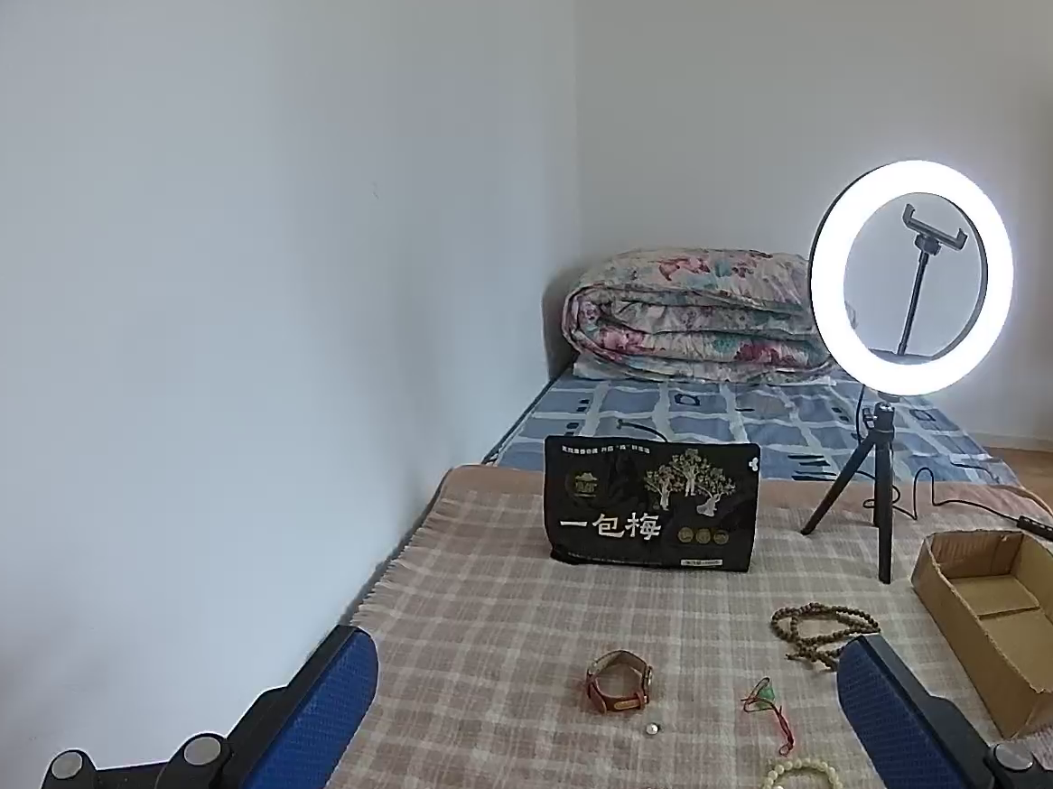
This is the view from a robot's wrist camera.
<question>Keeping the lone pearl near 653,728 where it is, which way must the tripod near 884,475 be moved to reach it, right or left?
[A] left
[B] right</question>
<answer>[A]</answer>
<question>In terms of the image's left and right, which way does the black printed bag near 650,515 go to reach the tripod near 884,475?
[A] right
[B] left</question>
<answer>[A]</answer>
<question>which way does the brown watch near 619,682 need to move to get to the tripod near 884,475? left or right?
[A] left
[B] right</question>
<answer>[B]</answer>
